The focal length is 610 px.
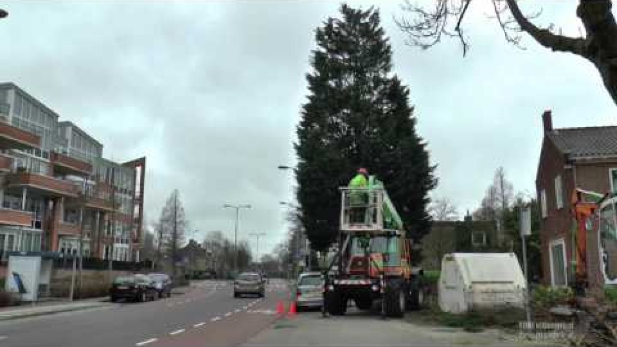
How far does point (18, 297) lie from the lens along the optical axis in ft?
90.9

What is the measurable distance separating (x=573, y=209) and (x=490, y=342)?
12.3 ft

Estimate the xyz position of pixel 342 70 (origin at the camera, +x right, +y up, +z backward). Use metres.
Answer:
(2.09, 6.26, -37.19)

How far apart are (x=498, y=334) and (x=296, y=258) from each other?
189ft

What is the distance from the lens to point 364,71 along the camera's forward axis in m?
37.1

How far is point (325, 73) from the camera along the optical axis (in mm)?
37312

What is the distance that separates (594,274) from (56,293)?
2849 centimetres

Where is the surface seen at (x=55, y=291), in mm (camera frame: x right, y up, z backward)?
(-14579, -6824, -35438)

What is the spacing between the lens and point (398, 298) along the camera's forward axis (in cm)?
1978

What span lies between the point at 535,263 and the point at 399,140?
51.7 feet

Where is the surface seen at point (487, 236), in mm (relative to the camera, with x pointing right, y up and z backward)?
(17209, -6061, -59219)

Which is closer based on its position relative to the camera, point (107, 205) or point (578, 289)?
point (578, 289)

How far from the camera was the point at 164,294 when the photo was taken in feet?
139

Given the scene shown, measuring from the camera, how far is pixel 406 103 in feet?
121

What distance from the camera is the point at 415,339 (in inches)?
526

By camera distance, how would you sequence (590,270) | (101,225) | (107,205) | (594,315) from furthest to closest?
1. (101,225)
2. (107,205)
3. (590,270)
4. (594,315)

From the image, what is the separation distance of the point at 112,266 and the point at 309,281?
1293 inches

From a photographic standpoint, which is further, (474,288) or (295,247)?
(295,247)

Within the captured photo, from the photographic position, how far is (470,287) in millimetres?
16875

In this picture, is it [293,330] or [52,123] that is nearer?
[293,330]

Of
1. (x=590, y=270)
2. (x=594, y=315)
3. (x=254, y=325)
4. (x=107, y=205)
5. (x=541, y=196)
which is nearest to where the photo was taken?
(x=594, y=315)

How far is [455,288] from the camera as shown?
17.9 meters

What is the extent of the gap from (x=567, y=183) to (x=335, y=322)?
14.2m
